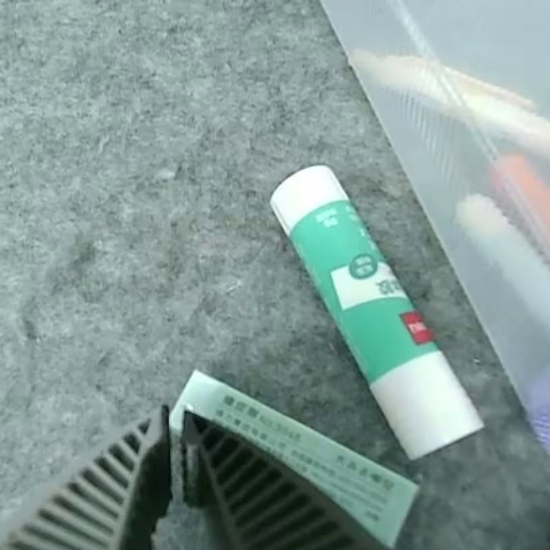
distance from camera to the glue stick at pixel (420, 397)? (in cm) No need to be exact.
14 centimetres
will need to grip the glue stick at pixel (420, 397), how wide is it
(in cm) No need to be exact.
2 centimetres
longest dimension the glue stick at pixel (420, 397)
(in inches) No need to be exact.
3 inches
